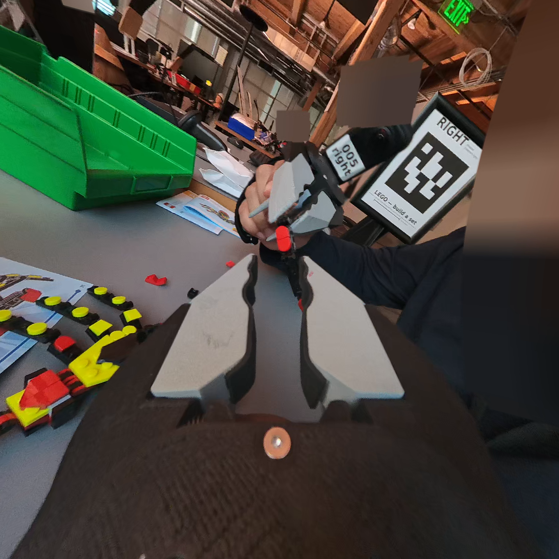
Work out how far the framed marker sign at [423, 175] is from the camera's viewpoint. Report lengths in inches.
25.4 inches
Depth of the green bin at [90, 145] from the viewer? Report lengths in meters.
0.408 meters
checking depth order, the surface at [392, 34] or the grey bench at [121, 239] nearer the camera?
the grey bench at [121, 239]
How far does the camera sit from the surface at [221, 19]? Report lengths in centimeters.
478.0 centimeters
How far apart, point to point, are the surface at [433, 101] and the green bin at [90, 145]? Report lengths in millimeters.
749 millimeters
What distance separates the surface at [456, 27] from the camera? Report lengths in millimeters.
2743 millimeters
